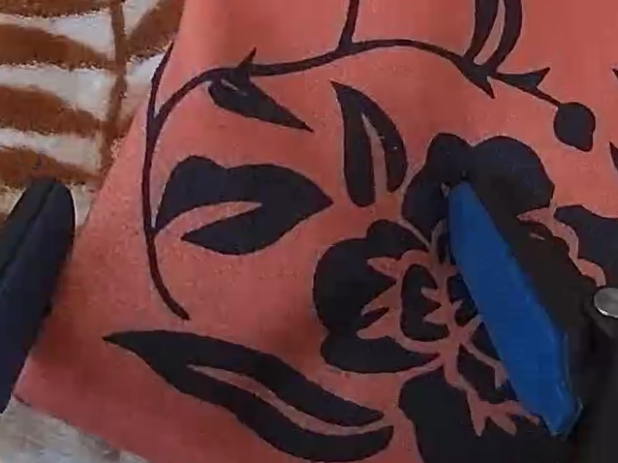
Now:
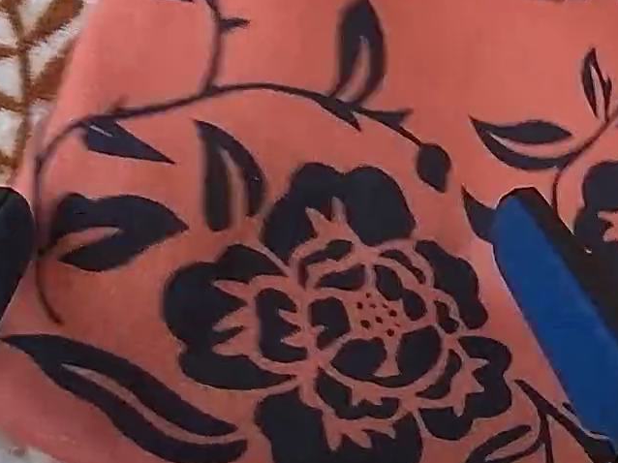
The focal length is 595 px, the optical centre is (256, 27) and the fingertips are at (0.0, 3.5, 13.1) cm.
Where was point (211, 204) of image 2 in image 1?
[353, 176]
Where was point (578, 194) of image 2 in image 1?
out of view
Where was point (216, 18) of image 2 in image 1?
out of view
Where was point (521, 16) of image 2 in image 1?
out of view
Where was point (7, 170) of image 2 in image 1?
[99, 136]
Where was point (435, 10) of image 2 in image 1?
out of view
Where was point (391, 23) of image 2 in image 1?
out of view
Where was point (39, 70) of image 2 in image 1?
[134, 23]
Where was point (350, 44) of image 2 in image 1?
out of view
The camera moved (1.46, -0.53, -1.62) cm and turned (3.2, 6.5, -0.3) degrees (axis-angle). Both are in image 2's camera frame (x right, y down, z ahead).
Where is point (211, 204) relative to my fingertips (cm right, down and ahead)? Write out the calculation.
Match in image 1: (353, 176)
Lens distortion: small
With the camera's turn undone = (353, 176) rotated by (-3.2, -6.5, 0.3) degrees = (285, 210)
Parallax in x = 285 - 211 = 74 px
Pixels from centre = 285 - 256 = 29 px
Depth = (focal length * move right - pixels from centre * move ahead) / parallax = (595 * 1.46 - 29 * (-1.62)) / 74 = (868.7 - (-46.98)) / 74 = 915.68 / 74 = 12.4 cm
Right of the camera = (x - centre x) * depth / focal length = (211 - 256) * 12.4 / 595 = -0.9 cm
Down from the camera = (y - centre y) * depth / focal length = (204 - 27) * 12.4 / 595 = 3.7 cm
From the fingertips = (right, down, depth) - fingertips = (-0.9, 3.7, 12.4) - (0.0, 3.5, 13.1) = (-0.9, 0.2, -0.7) cm
If I closed now, would that point be between the fingertips? yes
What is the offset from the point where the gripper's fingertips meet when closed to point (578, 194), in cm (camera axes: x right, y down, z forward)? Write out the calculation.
Match in image 1: out of view, so can't triangulate
Depth ≈ 13.8 cm
Right of the camera ≈ 8.6 cm
Down from the camera ≈ 4.5 cm
From the fingertips = (right, down, depth) - fingertips = (8.6, 4.5, 13.8) - (0.0, 3.5, 13.1) = (8.6, 1.0, 0.7) cm
If I closed now, would that point be between the fingertips? no
